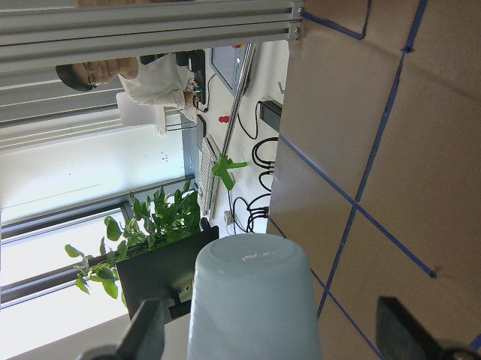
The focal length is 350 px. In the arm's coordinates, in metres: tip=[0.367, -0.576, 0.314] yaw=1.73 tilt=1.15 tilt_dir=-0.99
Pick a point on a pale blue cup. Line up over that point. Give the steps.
Pale blue cup: pixel (248, 300)
Where the gripper would land: (267, 305)
Gap right in the image ≈ 0.003 m
Gap up in the image ≈ 0.011 m
Image right, in the arm's axes = (cos(yaw), sin(yaw)) = (cos(1.73), sin(1.73)) = (-0.159, 0.987)
Image up, in the arm's axes = (-sin(yaw), cos(yaw)) = (-0.987, -0.159)
Move = gap right × image right + gap up × image up = 0.003 × (-0.159, 0.987) + 0.011 × (-0.987, -0.159) = (-0.011, 0.001) m
New position = tip + move = (0.367, -0.576) + (-0.011, 0.001) = (0.356, -0.575) m
Length of the move = √((-0.011)² + 0.001²) = 0.011 m
Lined up to begin with (within 0.02 m)? 0.011 < 0.02, so yes
